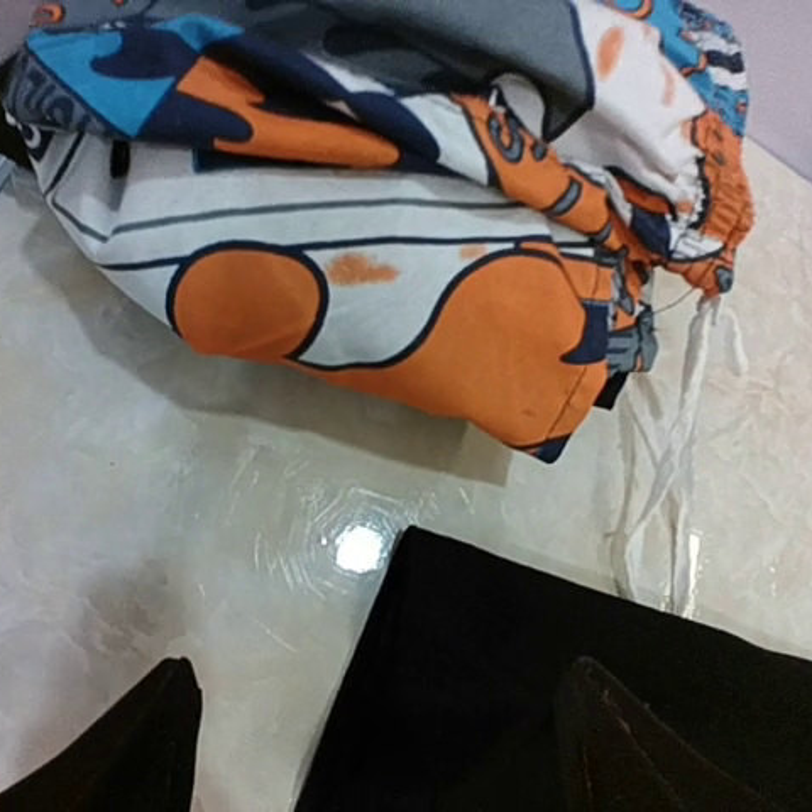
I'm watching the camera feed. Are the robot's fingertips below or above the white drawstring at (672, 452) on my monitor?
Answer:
The robot's fingertips appear below the white drawstring at (672, 452) in the frame.
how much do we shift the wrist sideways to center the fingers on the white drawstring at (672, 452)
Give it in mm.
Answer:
The lateral move that lines the hand up with the white drawstring at (672, 452) is 110 mm to the right.
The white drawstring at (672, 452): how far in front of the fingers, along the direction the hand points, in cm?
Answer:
For the fingertips to be even with the white drawstring at (672, 452), the arm must advance 10.7 cm.
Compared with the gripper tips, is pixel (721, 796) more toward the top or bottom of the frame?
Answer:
Pixel (721, 796) is closer to the bottom edge than the gripper tips.
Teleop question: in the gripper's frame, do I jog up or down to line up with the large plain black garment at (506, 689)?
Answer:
In the gripper frame, the vertical direction toward the large plain black garment at (506, 689) is down.
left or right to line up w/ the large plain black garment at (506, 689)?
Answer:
The lateral correction needed for the large plain black garment at (506, 689) is to the right.
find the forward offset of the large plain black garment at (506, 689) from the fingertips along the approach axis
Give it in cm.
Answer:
The forward distance from the fingertips along the gripper's pointing direction to the large plain black garment at (506, 689) is 5.8 cm.
